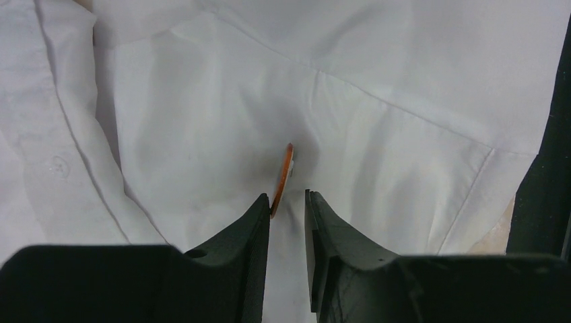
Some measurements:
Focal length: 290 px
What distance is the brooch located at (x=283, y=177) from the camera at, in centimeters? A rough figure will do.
17

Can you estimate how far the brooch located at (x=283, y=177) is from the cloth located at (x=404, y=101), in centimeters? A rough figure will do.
8

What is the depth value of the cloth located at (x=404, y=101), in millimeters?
163

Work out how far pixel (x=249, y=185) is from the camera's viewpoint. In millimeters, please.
186

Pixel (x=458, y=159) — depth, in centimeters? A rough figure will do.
16

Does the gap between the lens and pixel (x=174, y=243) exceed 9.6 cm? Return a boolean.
True

